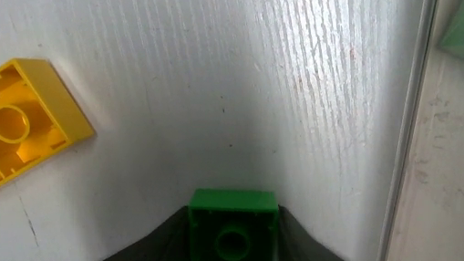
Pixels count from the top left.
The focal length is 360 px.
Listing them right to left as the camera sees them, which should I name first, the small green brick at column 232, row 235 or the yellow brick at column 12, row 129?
the small green brick

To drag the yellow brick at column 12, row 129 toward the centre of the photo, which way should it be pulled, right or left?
right

